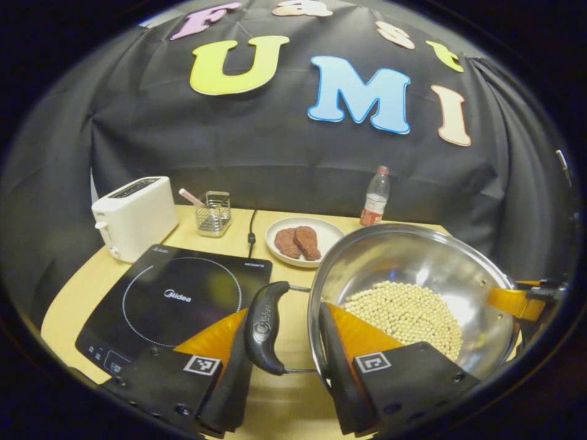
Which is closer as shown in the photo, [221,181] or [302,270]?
[302,270]

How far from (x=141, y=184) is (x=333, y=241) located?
0.567m

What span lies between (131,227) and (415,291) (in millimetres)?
544

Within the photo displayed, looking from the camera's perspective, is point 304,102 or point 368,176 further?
point 368,176

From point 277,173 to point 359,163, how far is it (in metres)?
0.282

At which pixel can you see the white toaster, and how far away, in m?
(134, 214), 0.332 m

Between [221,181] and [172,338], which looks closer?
[172,338]

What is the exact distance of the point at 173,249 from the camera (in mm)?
356

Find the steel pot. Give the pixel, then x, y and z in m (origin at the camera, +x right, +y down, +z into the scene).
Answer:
[413,269], at (0.169, 0.079, 0.231)

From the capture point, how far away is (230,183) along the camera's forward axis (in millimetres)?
653

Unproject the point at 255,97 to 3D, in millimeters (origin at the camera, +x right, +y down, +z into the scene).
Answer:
(-114, -439, 494)

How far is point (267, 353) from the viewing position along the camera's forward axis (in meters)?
0.081

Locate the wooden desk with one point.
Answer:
[77, 286]

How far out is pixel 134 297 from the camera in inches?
8.55

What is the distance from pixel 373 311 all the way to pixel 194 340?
0.613ft

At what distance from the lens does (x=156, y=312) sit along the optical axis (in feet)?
0.680

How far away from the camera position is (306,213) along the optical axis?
71.3 centimetres

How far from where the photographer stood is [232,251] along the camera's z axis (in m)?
0.470

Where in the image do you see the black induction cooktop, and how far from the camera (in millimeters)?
(173, 305), 230 millimeters

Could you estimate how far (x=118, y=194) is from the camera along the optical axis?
33.3 cm

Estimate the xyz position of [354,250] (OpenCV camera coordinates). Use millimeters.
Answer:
(69, 38, 210)
